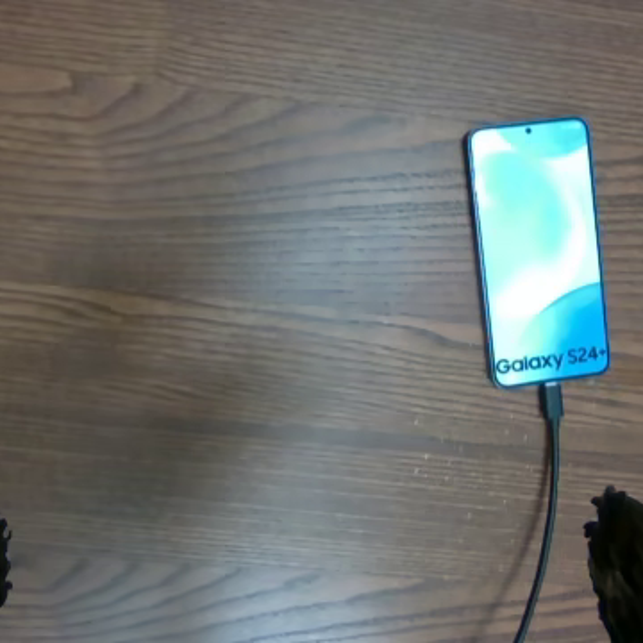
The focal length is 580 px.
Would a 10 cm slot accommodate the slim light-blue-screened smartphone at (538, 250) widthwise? Yes
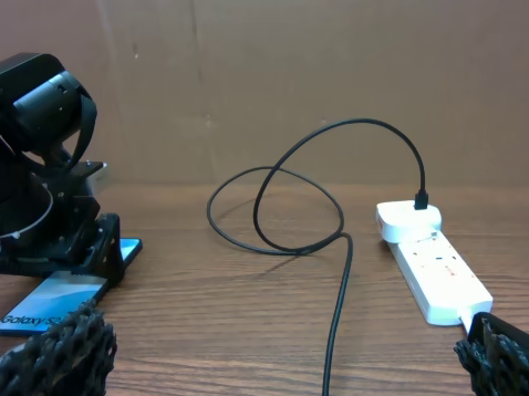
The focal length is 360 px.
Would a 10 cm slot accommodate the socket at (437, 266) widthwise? Yes
